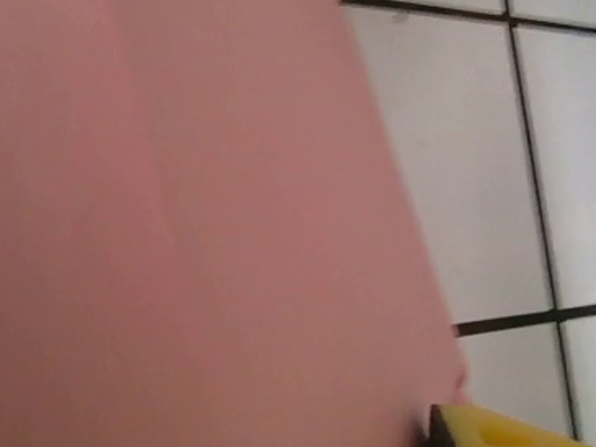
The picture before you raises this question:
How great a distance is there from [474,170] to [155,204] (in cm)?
9.8

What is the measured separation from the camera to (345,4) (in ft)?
0.620

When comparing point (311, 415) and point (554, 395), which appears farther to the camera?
point (554, 395)

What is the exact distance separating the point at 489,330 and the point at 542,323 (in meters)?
0.021

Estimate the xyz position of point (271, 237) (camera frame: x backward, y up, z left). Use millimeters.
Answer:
(-168, -4, 7)

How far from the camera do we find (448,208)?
0.627 ft

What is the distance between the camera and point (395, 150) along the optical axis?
187 mm

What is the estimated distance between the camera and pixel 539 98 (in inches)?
8.38

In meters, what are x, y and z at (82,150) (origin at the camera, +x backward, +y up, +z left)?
(-0.150, 0.017, 0.049)

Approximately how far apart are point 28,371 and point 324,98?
102 mm

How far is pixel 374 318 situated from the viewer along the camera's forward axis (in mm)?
178

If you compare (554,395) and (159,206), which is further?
(554,395)

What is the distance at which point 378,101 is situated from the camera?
0.188 m

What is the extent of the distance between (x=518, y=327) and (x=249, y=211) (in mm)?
91

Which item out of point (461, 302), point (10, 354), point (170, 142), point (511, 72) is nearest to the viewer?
point (10, 354)

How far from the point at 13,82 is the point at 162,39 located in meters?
0.038

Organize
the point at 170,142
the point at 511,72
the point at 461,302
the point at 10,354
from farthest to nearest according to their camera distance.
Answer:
1. the point at 511,72
2. the point at 461,302
3. the point at 170,142
4. the point at 10,354

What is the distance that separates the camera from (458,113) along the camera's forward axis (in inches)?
7.81

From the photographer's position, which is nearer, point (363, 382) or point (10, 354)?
point (10, 354)

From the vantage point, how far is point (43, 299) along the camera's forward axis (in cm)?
14.1

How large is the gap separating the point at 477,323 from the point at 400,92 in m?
0.072

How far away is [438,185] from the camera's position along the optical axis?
0.626 ft

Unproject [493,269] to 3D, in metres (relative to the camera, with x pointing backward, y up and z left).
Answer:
(-0.194, -0.014, -0.060)
